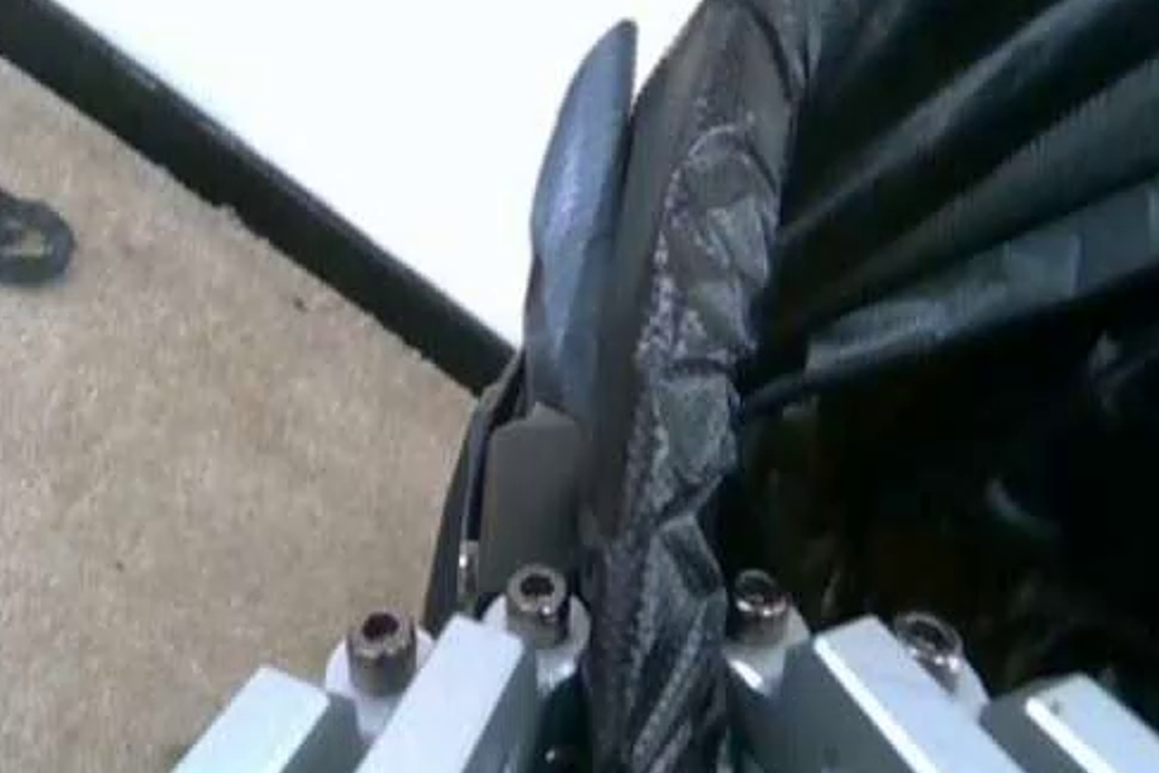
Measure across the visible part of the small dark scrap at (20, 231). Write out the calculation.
Actual size ≈ 5.3 cm
Edge pixels: (0, 281), (33, 200)
Apparent size = √((33 − 0)² + (281 − 200)²) = 87 px
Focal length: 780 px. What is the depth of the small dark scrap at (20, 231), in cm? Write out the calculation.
Depth = focal length × actual size / apparent size = 780 × 5.3 / 87 = 47.5 cm
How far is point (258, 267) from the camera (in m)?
0.600
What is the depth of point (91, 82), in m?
0.561
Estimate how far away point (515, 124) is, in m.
0.542
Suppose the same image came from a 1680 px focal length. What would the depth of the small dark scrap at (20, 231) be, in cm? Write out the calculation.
Depth = focal length × actual size / apparent size = 1680 × 5.3 / 87 = 102.3 cm
